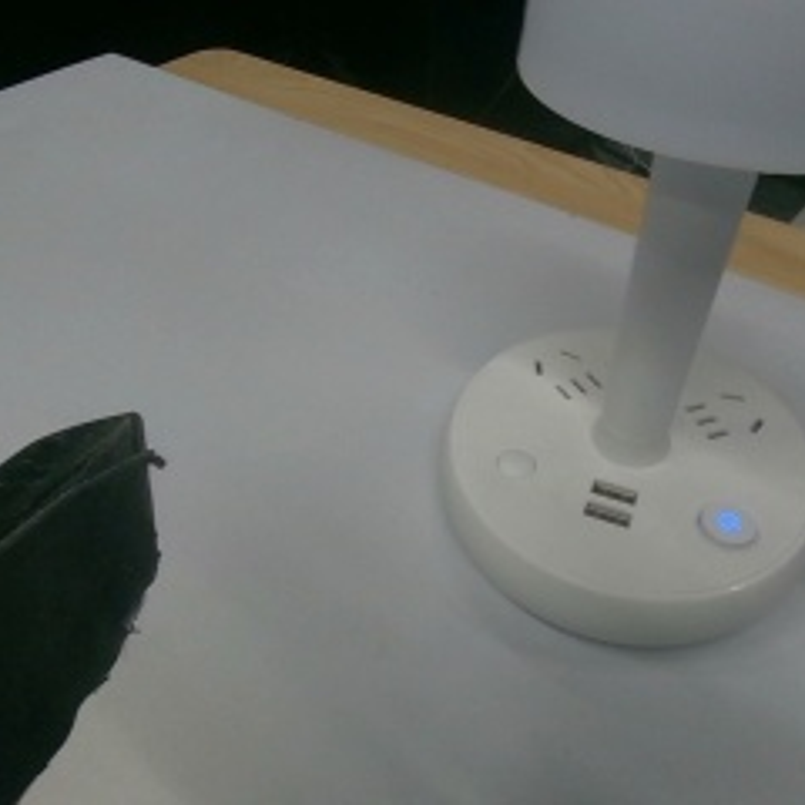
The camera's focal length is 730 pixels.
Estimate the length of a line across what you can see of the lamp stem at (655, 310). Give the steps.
Physical span ≈ 2.0 cm
Opposite edges: (625, 304), (704, 322)
Span in pixels = √((704 − 625)² + (322 − 304)²) = 81 px
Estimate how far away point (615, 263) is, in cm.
35.2
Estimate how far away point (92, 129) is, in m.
0.453
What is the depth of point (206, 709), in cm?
19.9
